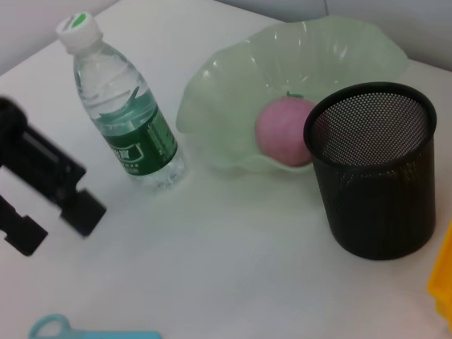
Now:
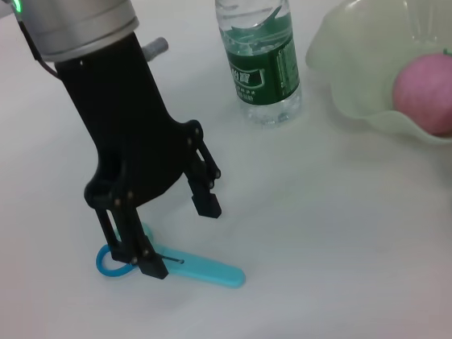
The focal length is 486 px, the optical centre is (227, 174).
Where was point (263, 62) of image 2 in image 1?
[136, 137]
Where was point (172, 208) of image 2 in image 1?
[83, 291]
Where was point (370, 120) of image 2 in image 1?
[239, 166]
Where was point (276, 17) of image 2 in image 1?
[136, 96]
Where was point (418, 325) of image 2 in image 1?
[315, 336]
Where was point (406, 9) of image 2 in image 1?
[255, 64]
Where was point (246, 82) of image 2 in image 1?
[127, 157]
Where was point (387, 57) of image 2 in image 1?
[250, 107]
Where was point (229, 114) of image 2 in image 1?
[123, 189]
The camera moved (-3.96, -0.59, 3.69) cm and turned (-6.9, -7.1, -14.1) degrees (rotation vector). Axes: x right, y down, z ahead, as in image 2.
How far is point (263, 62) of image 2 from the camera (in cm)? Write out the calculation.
Same point in image 1: (136, 137)
Lens distortion: small
Without the rotation = (136, 137) rotated by (6.9, 7.1, 14.1) degrees = (215, 65)
Disparity in x = 215 - 263 = -48 px
Pixels from centre = 215 - 227 = -12 px
Depth = (focal length * move right - pixels from centre * move ahead) / disparity = (486 * (-3.96) - (-12) * 3.69) / (-48) = (-1924.56 - (-44.28)) / (-48) = -1880.28 / (-48) = 39.2 cm
